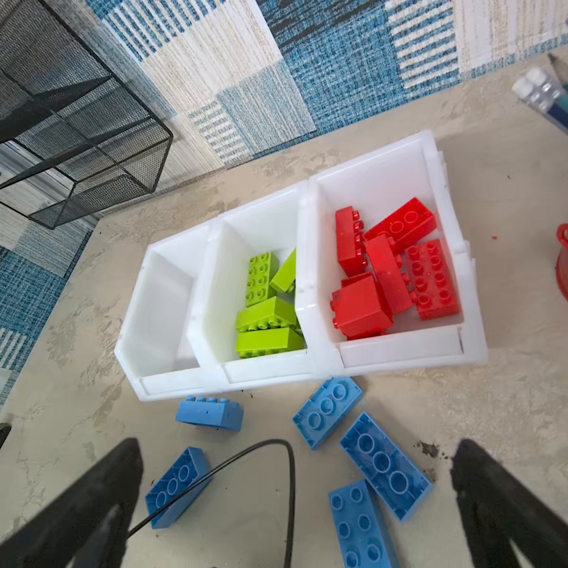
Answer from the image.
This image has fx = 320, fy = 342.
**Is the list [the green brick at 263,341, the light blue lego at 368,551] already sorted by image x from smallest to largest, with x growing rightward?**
yes

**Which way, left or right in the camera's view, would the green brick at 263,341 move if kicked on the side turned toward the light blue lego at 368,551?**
left

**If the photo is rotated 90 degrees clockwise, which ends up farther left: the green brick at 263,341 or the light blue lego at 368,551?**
the light blue lego

